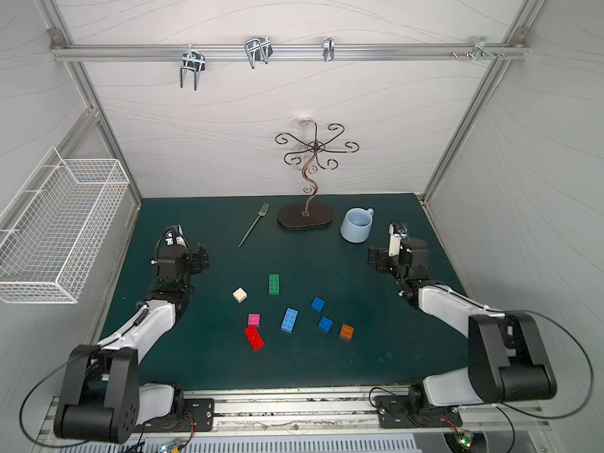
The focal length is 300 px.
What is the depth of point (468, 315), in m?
0.510
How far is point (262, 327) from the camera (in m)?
0.904
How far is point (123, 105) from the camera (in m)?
0.964
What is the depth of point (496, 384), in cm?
43.8
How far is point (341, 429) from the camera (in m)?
0.737
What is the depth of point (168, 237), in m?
0.749
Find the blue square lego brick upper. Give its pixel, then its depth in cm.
(318, 304), 92.7 cm
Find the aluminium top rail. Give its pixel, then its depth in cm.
(58, 52), 78.0 cm
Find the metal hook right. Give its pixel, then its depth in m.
(480, 47), 0.786 m
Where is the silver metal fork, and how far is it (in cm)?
(264, 209), 119.3 cm
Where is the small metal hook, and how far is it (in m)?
(328, 53), 0.799 m
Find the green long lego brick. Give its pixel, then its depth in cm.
(273, 279), 99.2 cm
